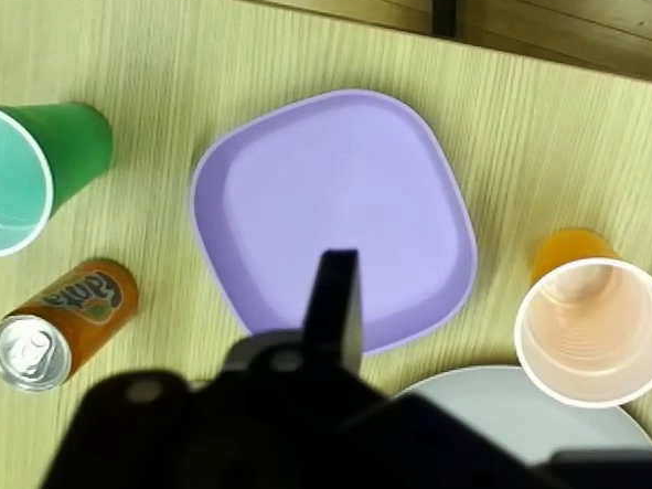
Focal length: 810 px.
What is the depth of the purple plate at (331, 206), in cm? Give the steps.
Real size ≈ 19.0 cm
Opposite edges: (280, 107), (389, 348)
Apparent size = √((389 − 280)² + (348 − 107)²) = 265 px
Depth = focal length × real size / apparent size = 810 × 19.0 / 265 = 58.1 cm
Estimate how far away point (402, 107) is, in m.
0.547
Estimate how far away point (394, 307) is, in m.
0.596
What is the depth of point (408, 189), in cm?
57.3
